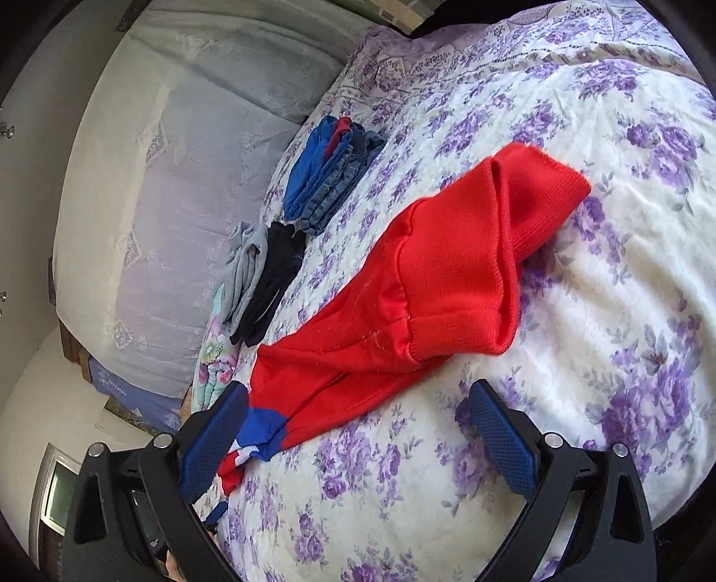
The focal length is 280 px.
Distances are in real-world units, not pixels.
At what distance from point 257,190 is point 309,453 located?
2.755 ft

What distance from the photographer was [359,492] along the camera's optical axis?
14.6cm

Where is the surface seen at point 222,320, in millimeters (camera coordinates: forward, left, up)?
(587, 321, -35)

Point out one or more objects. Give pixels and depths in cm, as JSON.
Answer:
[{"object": "pants", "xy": [429, 287], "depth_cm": 11.5}, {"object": "pale headboard cushion", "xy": [188, 156], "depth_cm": 70.4}]

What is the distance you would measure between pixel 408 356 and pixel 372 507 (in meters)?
0.099

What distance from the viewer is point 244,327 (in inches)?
23.59

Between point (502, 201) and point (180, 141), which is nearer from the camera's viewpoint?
point (502, 201)

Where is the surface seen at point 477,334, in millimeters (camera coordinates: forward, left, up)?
(85, -39, -10)

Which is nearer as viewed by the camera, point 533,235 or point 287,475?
point 533,235

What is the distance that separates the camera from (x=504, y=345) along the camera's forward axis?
3.12 inches

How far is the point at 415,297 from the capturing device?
12.3 centimetres

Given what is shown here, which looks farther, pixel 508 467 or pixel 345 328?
pixel 345 328

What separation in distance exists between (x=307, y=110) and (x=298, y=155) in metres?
0.161

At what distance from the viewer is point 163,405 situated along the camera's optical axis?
53.59 inches

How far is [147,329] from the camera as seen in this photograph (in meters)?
1.006

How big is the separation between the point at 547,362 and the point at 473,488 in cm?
6.2

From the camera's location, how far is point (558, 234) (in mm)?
98

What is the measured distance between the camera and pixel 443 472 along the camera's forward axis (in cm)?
10.9
